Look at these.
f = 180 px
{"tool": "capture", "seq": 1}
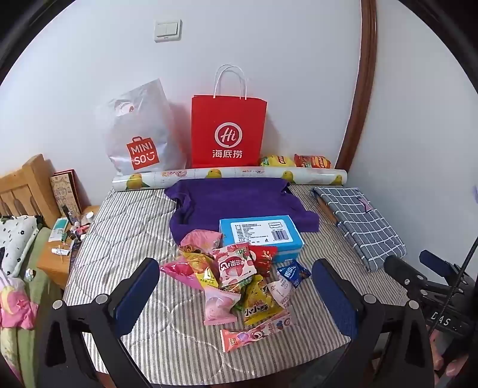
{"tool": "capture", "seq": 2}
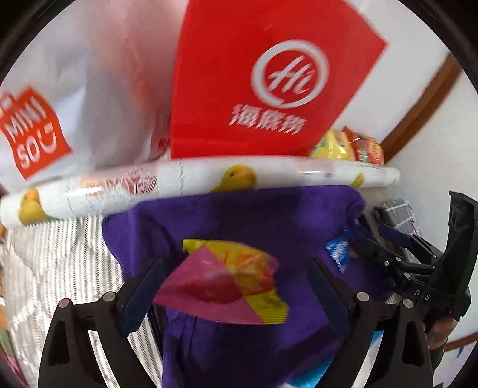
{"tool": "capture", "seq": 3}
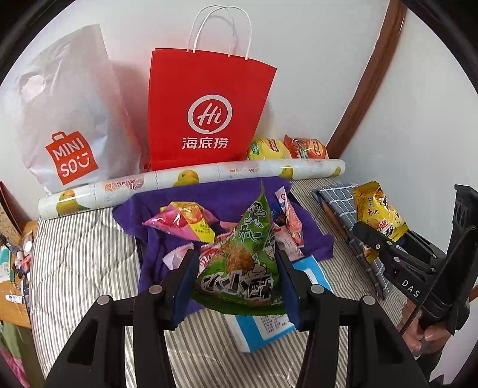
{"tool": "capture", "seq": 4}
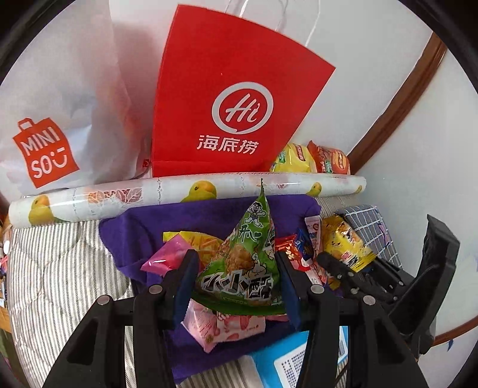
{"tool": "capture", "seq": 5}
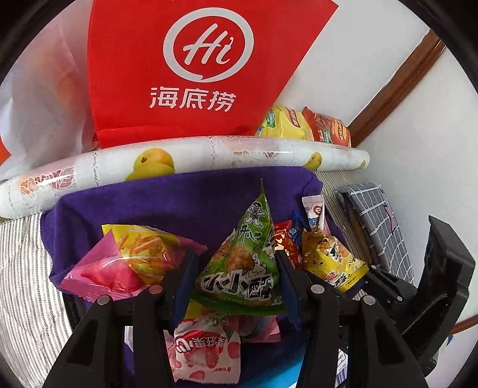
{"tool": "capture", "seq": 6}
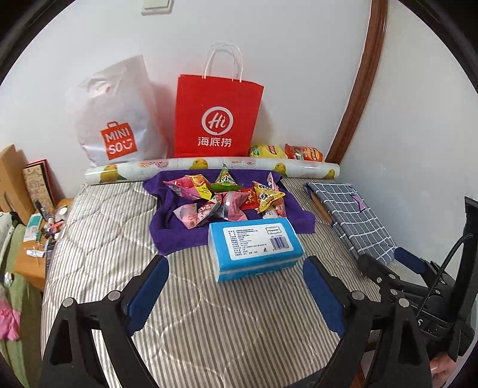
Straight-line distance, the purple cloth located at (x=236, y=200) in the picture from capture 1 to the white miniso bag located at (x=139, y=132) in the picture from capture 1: 0.347m.
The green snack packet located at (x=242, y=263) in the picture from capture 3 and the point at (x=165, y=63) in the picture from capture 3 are 0.291m apart.
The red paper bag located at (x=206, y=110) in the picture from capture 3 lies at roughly 0.297m from the camera.
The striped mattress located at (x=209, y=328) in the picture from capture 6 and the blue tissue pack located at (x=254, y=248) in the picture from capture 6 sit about 0.149m from each other.
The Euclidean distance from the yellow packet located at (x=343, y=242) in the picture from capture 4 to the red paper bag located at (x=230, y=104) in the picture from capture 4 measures 0.209m.
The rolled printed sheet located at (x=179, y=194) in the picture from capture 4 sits 0.236m from the camera.
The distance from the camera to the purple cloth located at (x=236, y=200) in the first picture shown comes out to 0.524m.
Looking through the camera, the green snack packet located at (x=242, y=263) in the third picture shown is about 0.096m away.
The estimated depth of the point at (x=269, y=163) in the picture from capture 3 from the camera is 0.417m.
